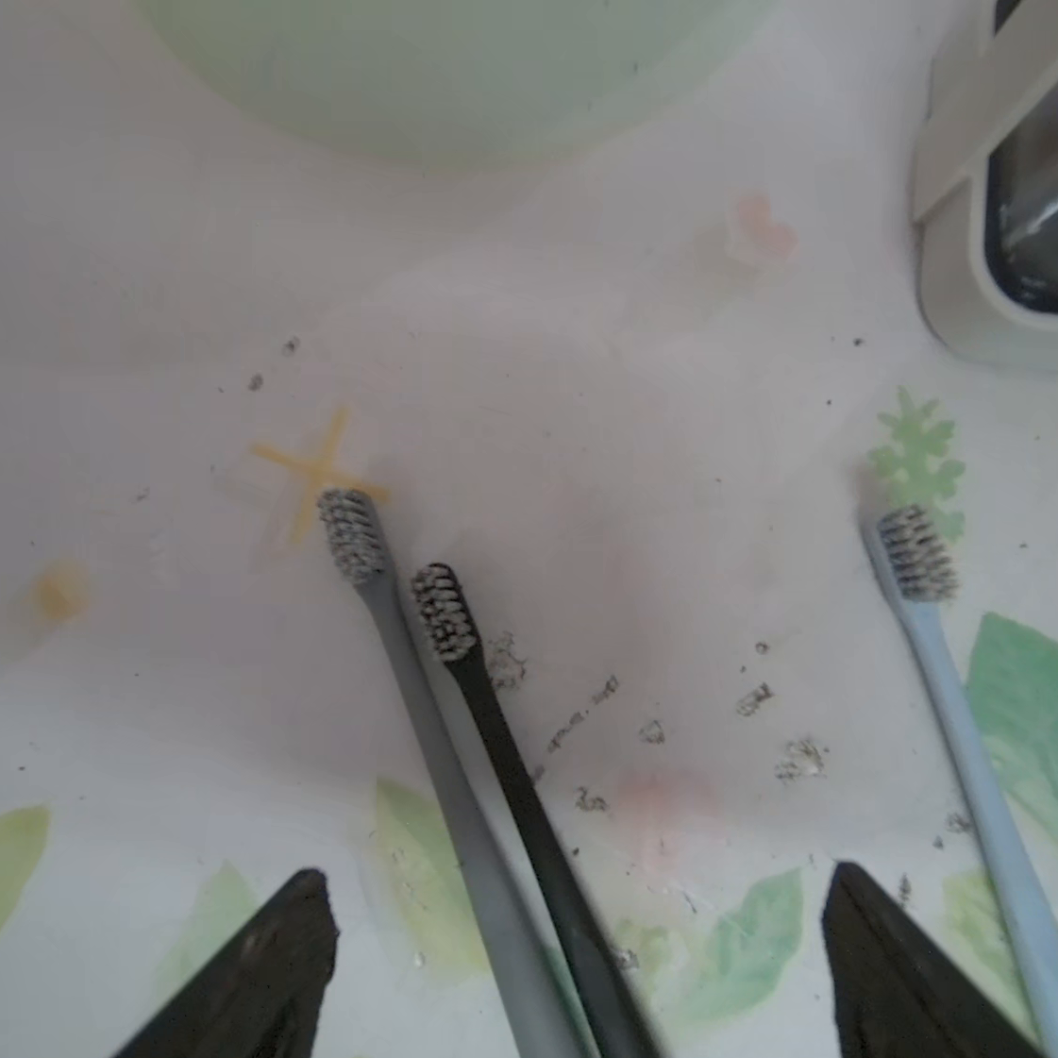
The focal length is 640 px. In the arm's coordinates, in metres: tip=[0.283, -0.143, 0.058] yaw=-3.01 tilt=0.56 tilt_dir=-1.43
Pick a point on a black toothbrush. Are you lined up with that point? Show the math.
Black toothbrush: pixel (511, 757)
Going straight down, the gripper lands at: (585, 808)
Gap right in the image ≈ -0.017 m
Gap up in the image ≈ 0.011 m
Image right, in the arm's axes = (cos(yaw), sin(yaw)) = (cos(-3.01), sin(-3.01)) = (-0.991, -0.131)
Image up, in the arm's axes = (-sin(yaw), cos(yaw)) = (0.131, -0.991)
Move = gap right × image right + gap up × image up = -0.017 × (-0.991, -0.131) + 0.011 × (0.131, -0.991) = (0.018, -0.009) m
New position = tip + move = (0.283, -0.143) + (0.018, -0.009) = (0.301, -0.152) m
Length of the move = √(0.018² + (-0.009)²) = 0.02012 m
Lined up (within 0.02 m)? 0.02012 ≥ 0.02, so no
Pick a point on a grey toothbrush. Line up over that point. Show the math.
Grey toothbrush: pixel (445, 766)
Going straight down, the gripper lands at: (585, 808)
Gap right in the image ≈ -0.031 m
Gap up in the image ≈ 0.009 m
Image right, in the arm's axes = (cos(yaw), sin(yaw)) = (cos(-3.01), sin(-3.01)) = (-0.991, -0.131)
Image up, in the arm's axes = (-sin(yaw), cos(yaw)) = (0.131, -0.991)
Move = gap right × image right + gap up × image up = -0.031 × (-0.991, -0.131) + 0.009 × (0.131, -0.991) = (0.032, -0.005) m
New position = tip + move = (0.283, -0.143) + (0.032, -0.005) = (0.315, -0.148) m
Length of the move = √(0.032² + (-0.005)²) = 0.032 m
Lined up to begin with (within 0.02 m)? 0.032 ≥ 0.02, so no
